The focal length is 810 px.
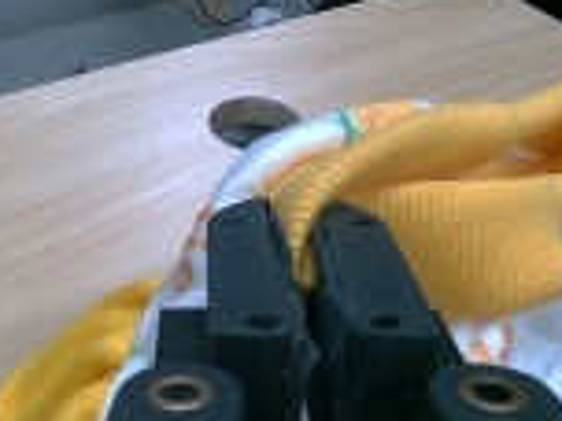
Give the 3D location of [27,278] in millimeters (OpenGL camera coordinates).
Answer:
(-105, -28, -323)

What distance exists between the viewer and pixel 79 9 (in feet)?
5.329

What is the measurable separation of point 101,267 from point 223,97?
144 millimetres

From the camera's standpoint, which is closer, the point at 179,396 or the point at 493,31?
the point at 179,396

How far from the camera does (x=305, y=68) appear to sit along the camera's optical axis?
1.546ft

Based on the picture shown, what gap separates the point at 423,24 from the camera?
528 mm

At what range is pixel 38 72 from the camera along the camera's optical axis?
143.9 cm

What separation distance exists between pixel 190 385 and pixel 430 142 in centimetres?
6.6

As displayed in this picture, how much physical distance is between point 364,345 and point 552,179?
0.204 feet

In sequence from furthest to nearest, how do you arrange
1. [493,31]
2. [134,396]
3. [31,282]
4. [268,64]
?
[493,31]
[268,64]
[31,282]
[134,396]

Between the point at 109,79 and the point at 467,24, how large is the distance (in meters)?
0.239

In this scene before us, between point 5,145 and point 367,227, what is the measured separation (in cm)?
32.8

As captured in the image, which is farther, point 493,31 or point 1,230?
point 493,31

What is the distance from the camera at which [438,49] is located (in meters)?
0.504

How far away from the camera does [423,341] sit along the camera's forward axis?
7.6 centimetres

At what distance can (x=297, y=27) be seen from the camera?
509 millimetres

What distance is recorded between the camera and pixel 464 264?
4.55 inches

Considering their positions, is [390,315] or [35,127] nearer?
[390,315]

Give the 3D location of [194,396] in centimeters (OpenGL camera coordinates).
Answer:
(-0.8, -1.6, -6.9)

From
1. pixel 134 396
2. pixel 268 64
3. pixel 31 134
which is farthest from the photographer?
pixel 268 64

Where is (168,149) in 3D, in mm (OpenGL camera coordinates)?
(-57, 30, -399)

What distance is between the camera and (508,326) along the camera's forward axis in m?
0.115
